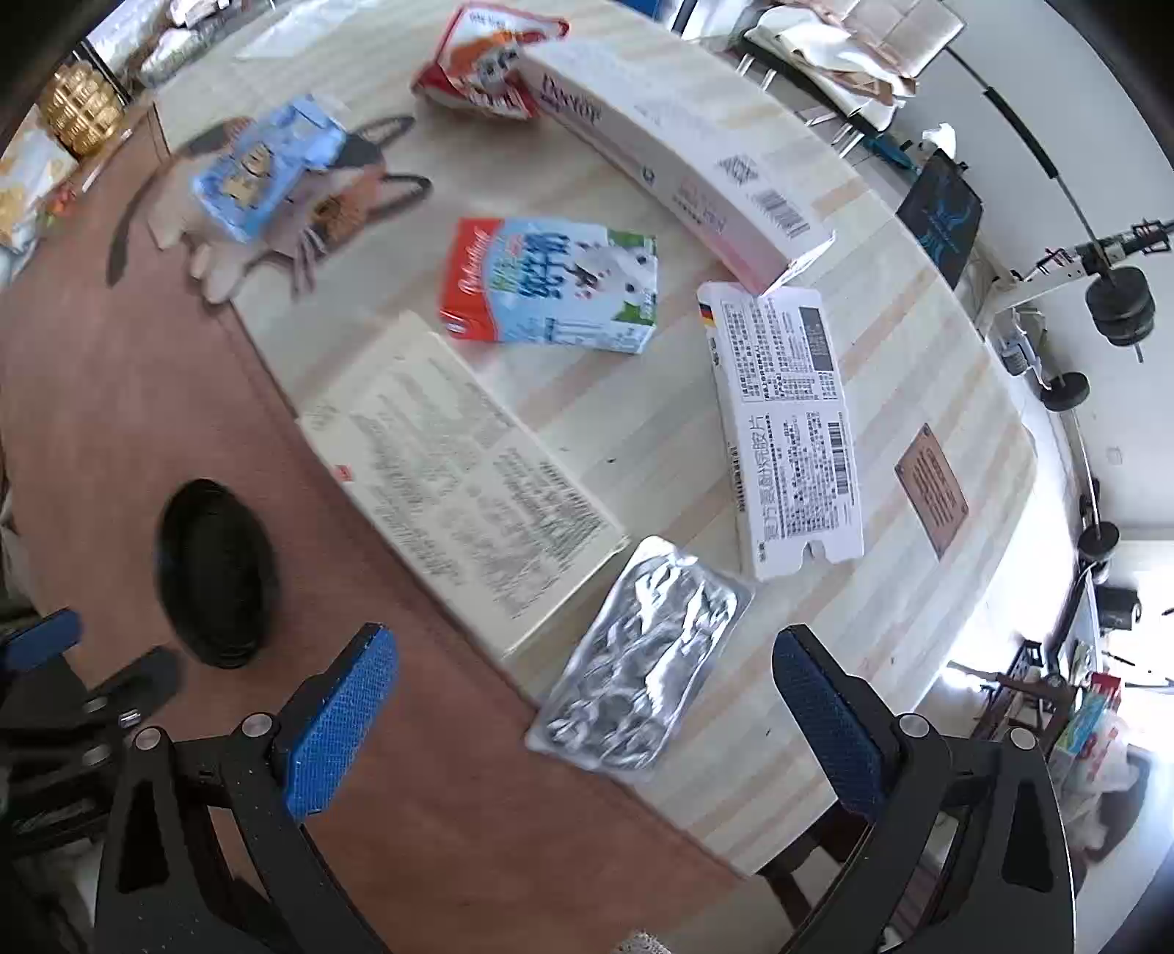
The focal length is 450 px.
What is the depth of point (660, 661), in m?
0.202
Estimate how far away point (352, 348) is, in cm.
19.7
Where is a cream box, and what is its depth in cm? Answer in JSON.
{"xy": [469, 478], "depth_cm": 19.1}
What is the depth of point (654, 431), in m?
0.205
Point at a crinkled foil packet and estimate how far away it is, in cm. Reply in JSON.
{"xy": [646, 674], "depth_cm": 20.1}
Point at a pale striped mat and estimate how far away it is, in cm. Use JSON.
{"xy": [916, 587], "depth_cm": 22.5}
